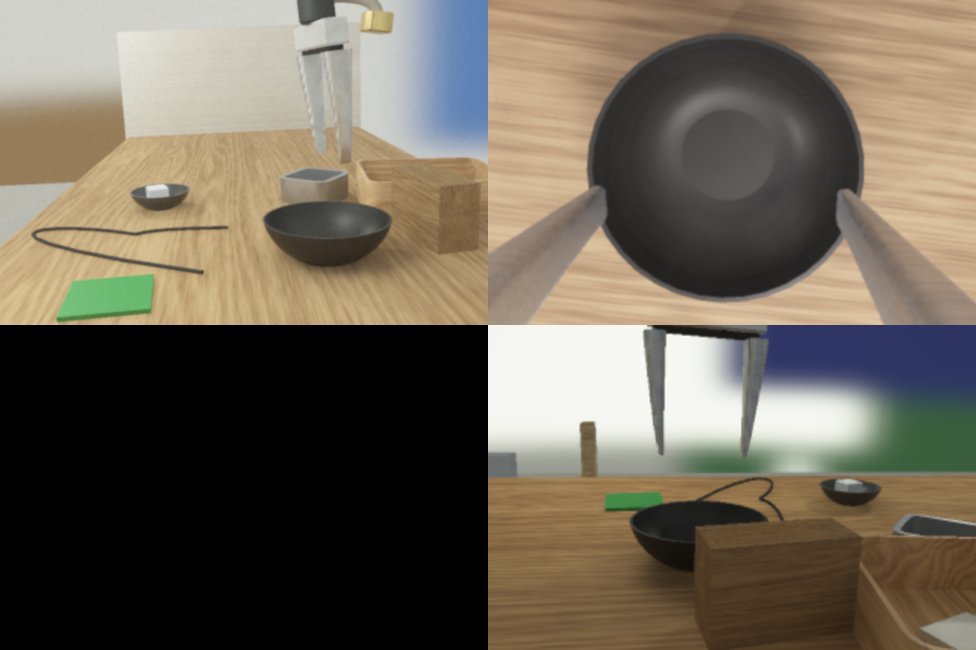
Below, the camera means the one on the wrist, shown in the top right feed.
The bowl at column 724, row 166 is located 0.122 m from the end effector's fingertips.
